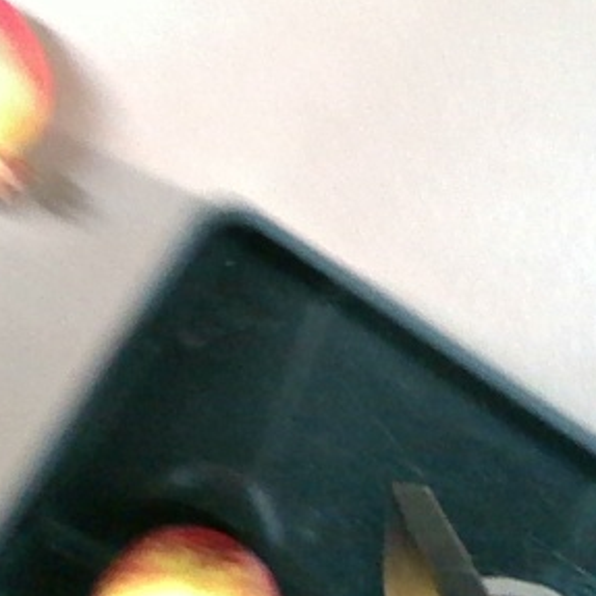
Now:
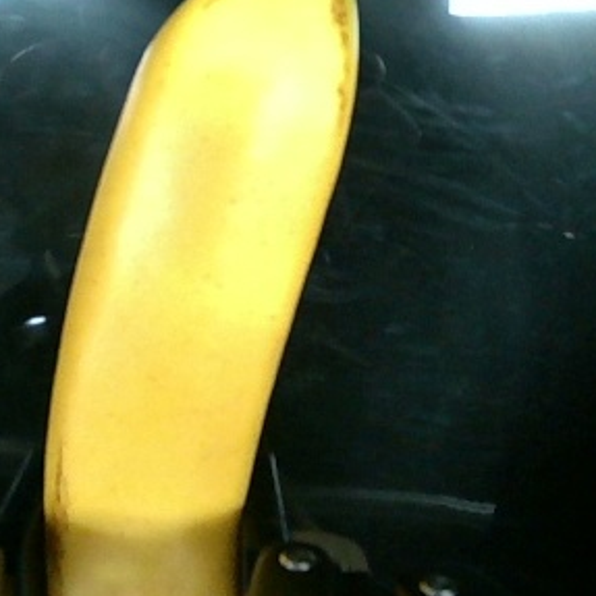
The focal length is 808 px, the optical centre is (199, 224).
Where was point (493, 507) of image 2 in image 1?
out of view
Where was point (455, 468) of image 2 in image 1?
out of view
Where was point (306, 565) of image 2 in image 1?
on the gripper
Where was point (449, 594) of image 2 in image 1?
on the gripper
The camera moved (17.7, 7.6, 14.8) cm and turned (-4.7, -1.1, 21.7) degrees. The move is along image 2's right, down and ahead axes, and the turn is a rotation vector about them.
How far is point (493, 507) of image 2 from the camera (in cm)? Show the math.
Match in image 1: out of view, so can't triangulate
Depth by eye ≈ 18.3 cm
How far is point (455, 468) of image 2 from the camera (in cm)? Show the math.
Match in image 1: out of view, so can't triangulate
Depth by eye ≈ 18.1 cm
